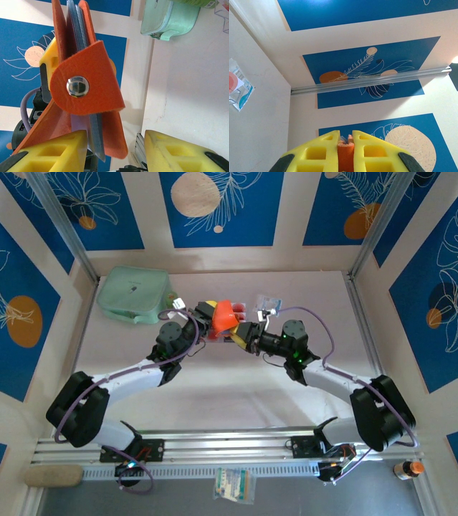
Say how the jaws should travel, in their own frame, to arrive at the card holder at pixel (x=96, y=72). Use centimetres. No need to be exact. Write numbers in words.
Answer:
One centimetre to the left, then five centimetres up, then one centimetre back
